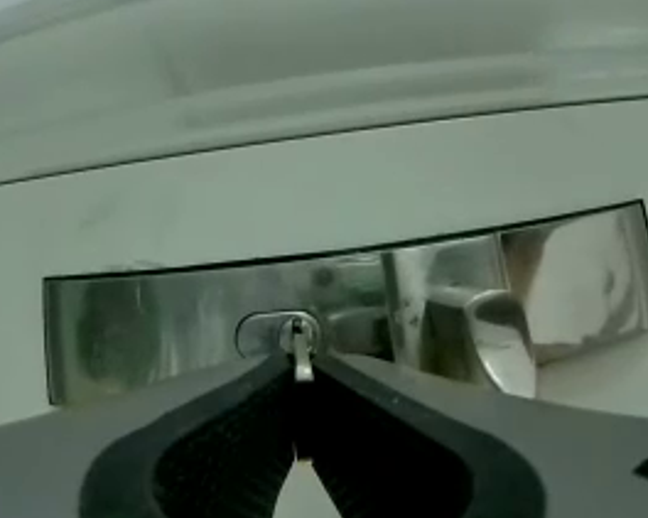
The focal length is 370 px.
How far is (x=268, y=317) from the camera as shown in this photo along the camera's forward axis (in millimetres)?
164

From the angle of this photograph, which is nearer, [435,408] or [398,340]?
[435,408]

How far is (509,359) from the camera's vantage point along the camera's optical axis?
108 millimetres

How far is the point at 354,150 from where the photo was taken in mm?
170

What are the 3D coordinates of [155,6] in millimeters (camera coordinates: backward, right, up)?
(-150, -87, 128)

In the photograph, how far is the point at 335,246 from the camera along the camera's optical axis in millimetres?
168

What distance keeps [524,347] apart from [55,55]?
0.837ft

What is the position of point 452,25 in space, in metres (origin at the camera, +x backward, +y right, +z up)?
(-0.158, 0.068, 0.115)

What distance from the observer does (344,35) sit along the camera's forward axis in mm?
158

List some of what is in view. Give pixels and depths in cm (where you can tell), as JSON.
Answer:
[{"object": "small metal key", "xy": [300, 352]}, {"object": "plate", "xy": [126, 325], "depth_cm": 16.6}, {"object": "lever handle", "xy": [494, 335], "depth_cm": 11.1}]

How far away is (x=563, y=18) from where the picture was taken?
0.518 feet

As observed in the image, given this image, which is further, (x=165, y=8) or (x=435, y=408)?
(x=165, y=8)

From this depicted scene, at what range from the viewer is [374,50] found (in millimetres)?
161

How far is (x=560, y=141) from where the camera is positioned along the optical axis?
6.69 inches

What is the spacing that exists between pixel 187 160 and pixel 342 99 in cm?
8.3

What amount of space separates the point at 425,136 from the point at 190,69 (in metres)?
0.123

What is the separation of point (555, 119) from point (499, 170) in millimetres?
47

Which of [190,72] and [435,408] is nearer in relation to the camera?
[435,408]
